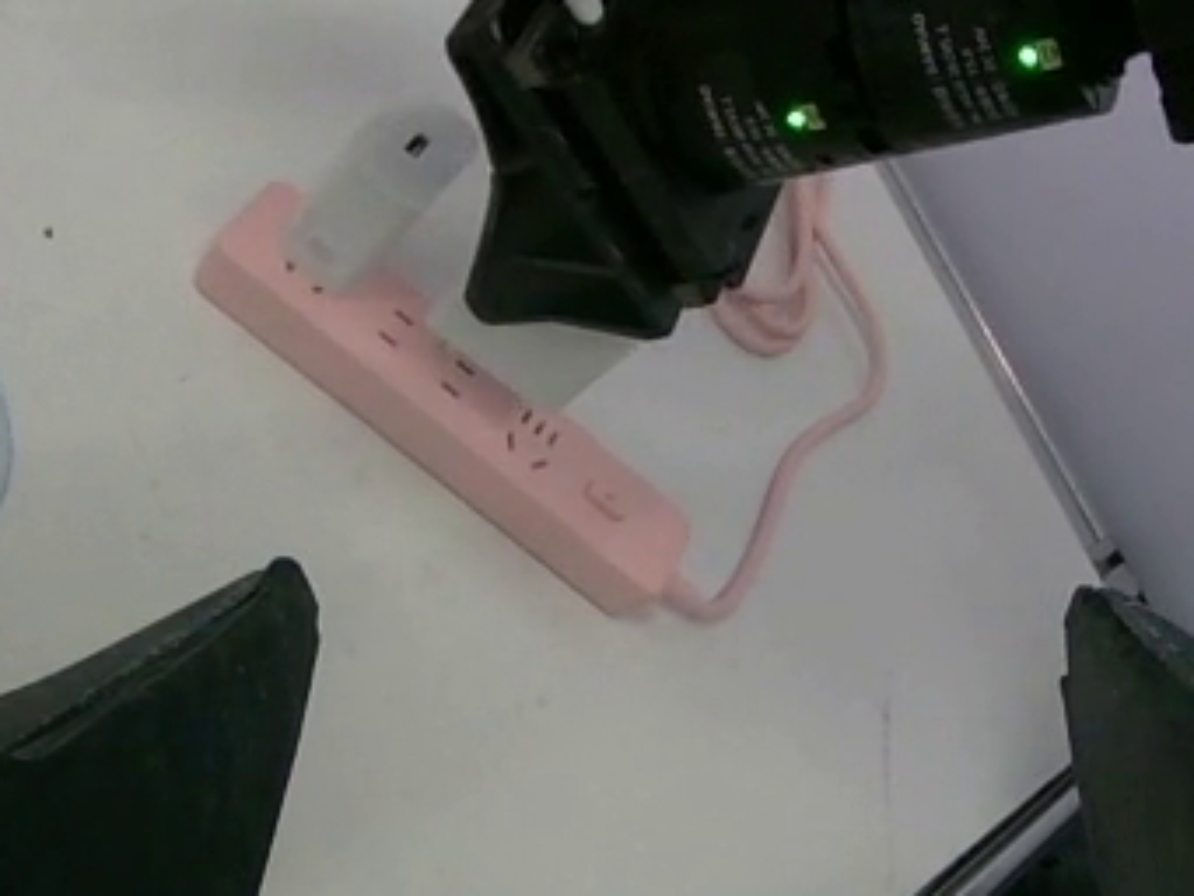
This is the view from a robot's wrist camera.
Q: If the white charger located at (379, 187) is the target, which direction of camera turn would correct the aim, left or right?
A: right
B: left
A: B
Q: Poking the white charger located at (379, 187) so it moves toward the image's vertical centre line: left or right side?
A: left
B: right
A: A
